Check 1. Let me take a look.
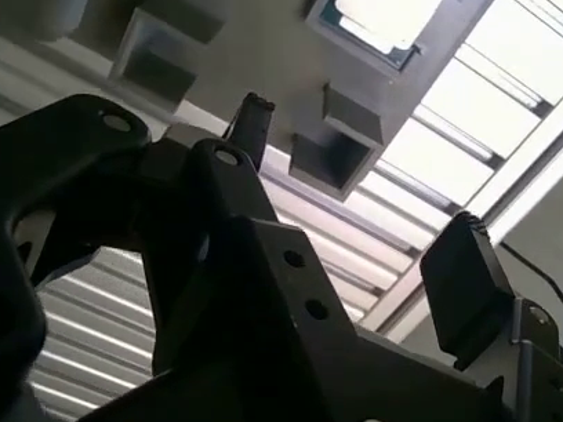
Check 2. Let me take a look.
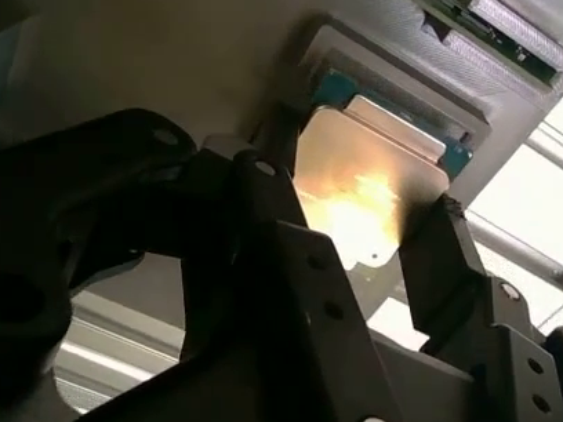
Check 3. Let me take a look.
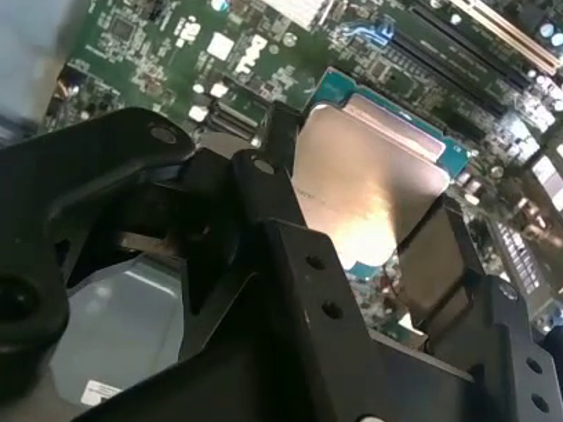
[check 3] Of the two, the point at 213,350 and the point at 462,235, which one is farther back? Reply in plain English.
That's the point at 462,235.
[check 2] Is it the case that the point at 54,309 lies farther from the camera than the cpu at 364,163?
no
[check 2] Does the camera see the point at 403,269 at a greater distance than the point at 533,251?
no
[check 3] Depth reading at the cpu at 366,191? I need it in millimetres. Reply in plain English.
That's 145 mm.
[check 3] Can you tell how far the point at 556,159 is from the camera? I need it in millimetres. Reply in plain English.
Approximately 330 mm.
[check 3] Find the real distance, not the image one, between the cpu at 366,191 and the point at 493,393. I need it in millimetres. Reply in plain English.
Straight line: 72 mm.
